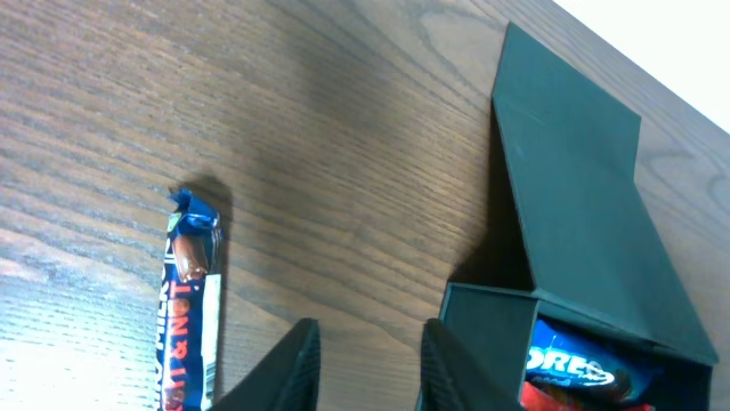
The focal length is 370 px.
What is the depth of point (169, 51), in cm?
21.5
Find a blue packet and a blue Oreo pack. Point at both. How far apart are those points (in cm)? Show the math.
Blue packet: at (188, 312), depth: about 18.3 cm
Blue Oreo pack: at (572, 363), depth: about 26.4 cm
Gap across the image: about 24.4 cm
Depth gap = 26.4 - 18.3 = 8.1 cm
Distance = sqrt(gap across the image^2 + depth gap^2) = sqrt(24.4^2 + 8.1^2) = 25.7 cm
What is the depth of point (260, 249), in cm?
22.7
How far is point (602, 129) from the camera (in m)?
0.379
